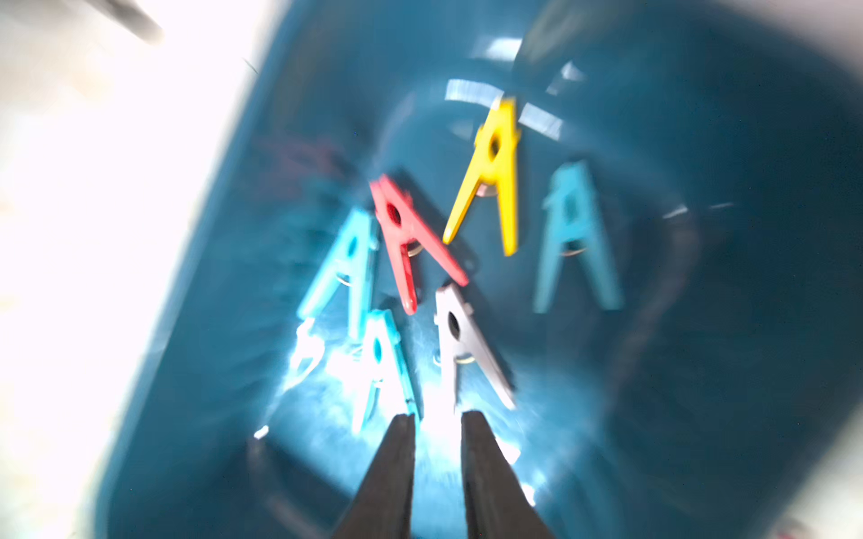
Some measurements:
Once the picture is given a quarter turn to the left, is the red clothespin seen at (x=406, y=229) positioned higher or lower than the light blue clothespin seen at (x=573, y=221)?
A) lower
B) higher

A

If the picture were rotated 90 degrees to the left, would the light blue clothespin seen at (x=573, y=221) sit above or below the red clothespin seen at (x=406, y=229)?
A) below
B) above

B

